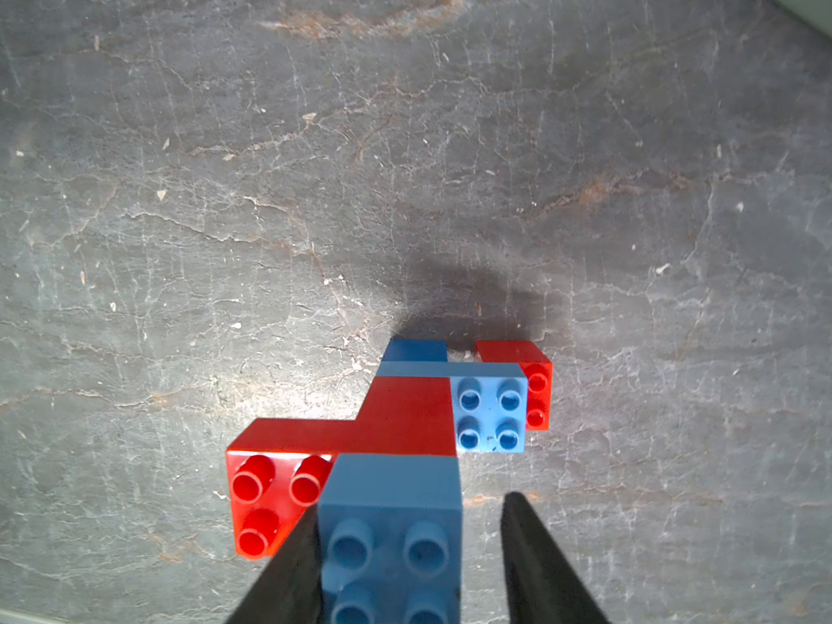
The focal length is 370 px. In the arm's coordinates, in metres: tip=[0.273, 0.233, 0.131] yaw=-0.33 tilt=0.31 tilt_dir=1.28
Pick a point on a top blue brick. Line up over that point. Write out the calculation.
Top blue brick: pixel (389, 488)
Where the gripper would land: (414, 533)
Offset right in the image: about -0.006 m
Offset up in the image: about 0.018 m
Image right, in the arm's axes = (cos(yaw), sin(yaw)) = (cos(-0.33), sin(-0.33)) = (0.946, -0.324)
Image up, in the arm's axes = (-sin(yaw), cos(yaw)) = (0.324, 0.946)
Move = offset right * image right + offset up * image up = -0.006 * (0.946, -0.324) + 0.018 * (0.324, 0.946) = (0.000, 0.019) m
Goal = tip + move = (0.273, 0.233) + (0.000, 0.019) = (0.273, 0.252) m
Length of the move = sqrt(0.000^2 + 0.019^2) = 0.019 m
Lined up to begin with (within 0.02 m)? 0.019 < 0.02, so yes
